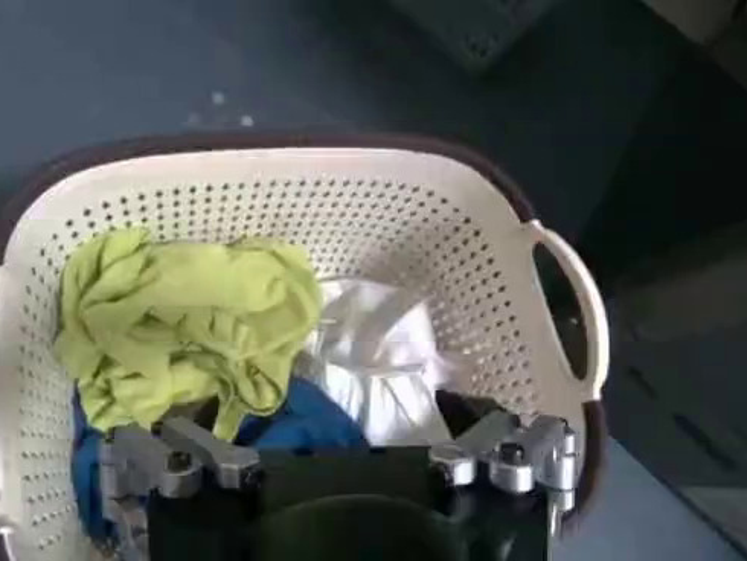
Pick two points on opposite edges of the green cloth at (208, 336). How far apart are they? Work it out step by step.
True size ≈ 20.0 cm
Endpoints: (61, 324), (303, 344)
Size in pixels = √((303 - 61)² + (344 - 324)²) = 243 px
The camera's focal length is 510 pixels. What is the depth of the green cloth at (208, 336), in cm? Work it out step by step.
Depth = focal length × true size / size in pixels = 510 × 20.0 / 243 = 42.0 cm
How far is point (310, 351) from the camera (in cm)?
48.5
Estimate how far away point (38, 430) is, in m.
0.323
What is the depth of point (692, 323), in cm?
43.8
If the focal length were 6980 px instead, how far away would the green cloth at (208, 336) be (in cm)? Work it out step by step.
Depth = focal length × true size / size in pixels = 6980 × 20.0 / 243 = 574.5 cm
